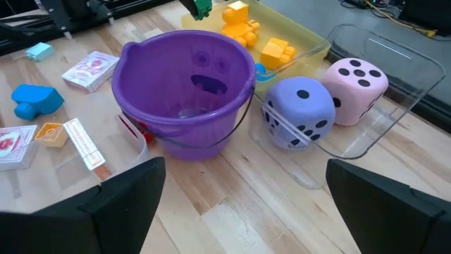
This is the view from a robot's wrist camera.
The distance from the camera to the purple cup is 36 centimetres.
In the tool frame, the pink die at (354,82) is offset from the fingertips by 18 centimetres right, 0 centimetres up and 24 centimetres forward.
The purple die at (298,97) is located 23 centimetres from the end effector's fingertips.
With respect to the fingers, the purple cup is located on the left.
